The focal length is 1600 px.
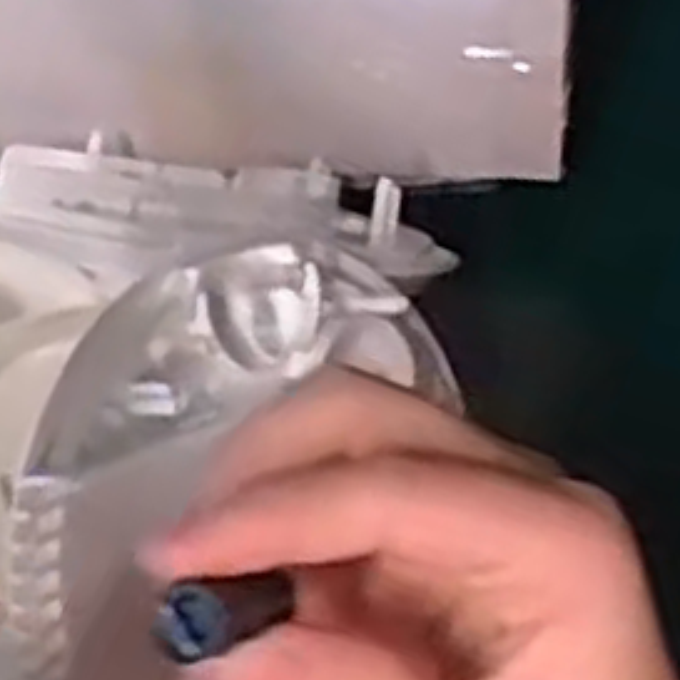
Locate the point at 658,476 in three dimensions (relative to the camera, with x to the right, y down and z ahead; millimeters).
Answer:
(100, 43, 503)

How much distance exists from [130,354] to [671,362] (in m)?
0.219

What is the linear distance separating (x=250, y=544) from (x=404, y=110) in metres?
0.234

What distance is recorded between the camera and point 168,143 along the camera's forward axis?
47.5 cm

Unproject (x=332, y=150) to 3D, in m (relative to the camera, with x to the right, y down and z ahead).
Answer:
(-0.002, -0.056, 0.471)

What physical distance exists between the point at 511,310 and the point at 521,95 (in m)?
0.075

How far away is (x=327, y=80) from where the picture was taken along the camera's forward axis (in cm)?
44.6

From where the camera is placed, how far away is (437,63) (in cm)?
44.1

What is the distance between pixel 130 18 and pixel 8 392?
0.354 ft

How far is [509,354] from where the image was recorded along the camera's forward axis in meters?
0.498

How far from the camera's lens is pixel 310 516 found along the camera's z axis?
246 millimetres

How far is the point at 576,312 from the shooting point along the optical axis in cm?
49.4

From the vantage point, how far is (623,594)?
0.262 m

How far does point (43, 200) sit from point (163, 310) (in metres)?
0.071

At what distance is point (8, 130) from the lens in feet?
1.577

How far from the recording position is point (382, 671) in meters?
0.253

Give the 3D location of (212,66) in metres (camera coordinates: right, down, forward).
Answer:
(-0.035, -0.075, 0.442)
